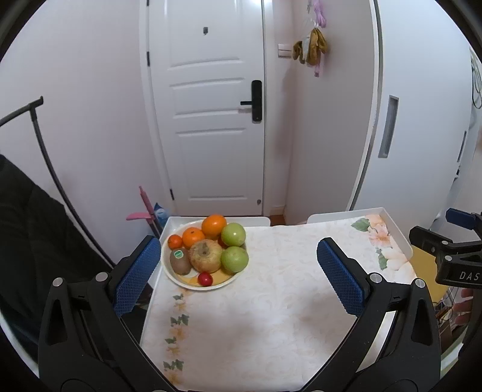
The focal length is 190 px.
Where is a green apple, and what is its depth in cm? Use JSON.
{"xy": [235, 257], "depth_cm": 32.0}
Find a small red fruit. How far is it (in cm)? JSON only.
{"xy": [205, 279], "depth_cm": 32.0}
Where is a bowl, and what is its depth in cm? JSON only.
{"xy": [168, 263], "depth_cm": 35.9}
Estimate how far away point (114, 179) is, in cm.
79.7
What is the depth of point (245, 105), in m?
1.108
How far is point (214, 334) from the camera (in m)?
0.247
